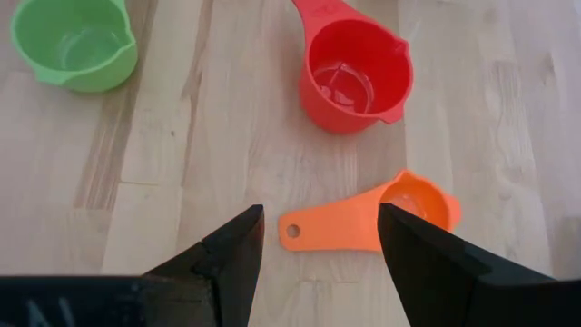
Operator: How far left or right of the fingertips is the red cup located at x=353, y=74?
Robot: About 0.045 m right, I think.
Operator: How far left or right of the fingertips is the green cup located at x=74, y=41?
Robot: About 0.184 m left, I think.
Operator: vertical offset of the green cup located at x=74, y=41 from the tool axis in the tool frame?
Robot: In the gripper's own frame, the vertical correction needed to align with the green cup located at x=74, y=41 is 0.066 m up.
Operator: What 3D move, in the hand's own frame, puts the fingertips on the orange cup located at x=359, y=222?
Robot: Move 0.039 m right, 0.059 m down and 0.090 m forward.
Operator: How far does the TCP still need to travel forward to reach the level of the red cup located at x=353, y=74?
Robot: 0.184 m more.
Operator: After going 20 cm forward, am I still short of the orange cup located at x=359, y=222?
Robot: no
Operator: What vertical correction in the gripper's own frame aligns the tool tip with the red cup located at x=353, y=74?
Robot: The up/down move of the end effector in its own frame that lines it up with the red cup located at x=353, y=74 is 0.038 m up.
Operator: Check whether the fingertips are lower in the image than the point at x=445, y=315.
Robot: No.
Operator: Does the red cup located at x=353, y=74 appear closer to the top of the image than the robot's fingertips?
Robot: Yes.
